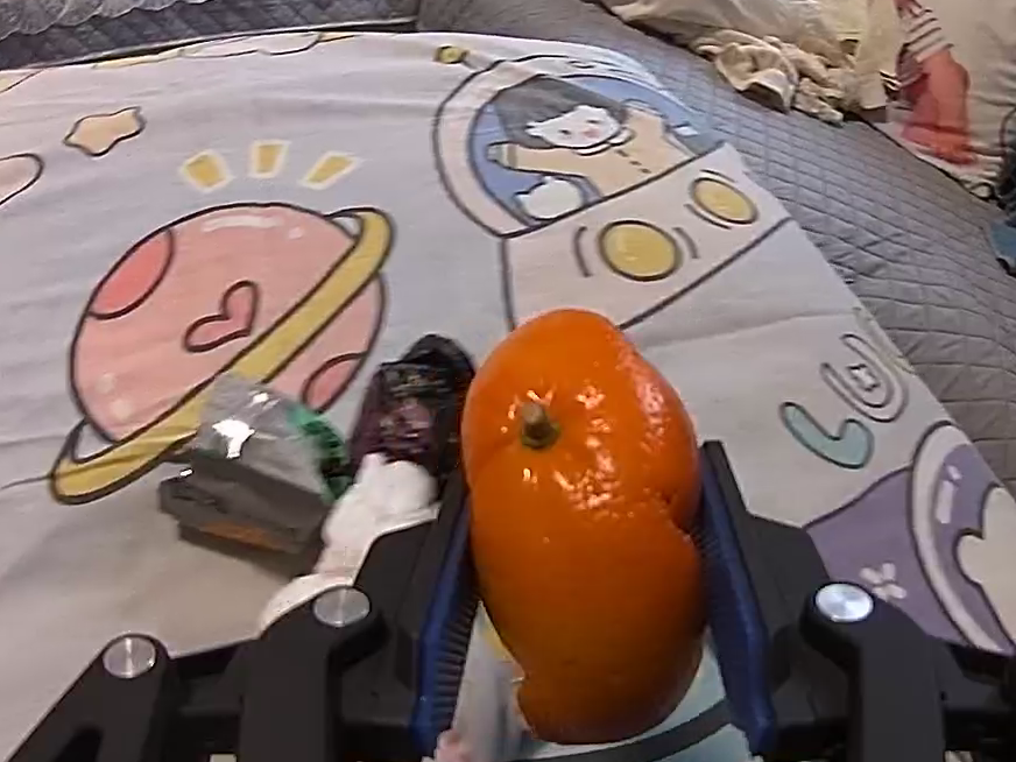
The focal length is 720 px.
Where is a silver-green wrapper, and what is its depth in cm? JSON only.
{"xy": [261, 447], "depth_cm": 20.6}
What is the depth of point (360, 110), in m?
0.438
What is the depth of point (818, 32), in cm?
98.1
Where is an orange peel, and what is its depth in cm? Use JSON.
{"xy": [581, 529], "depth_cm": 9.0}
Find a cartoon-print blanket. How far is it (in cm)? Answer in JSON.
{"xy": [5, 249], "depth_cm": 28.0}
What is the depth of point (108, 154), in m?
0.350
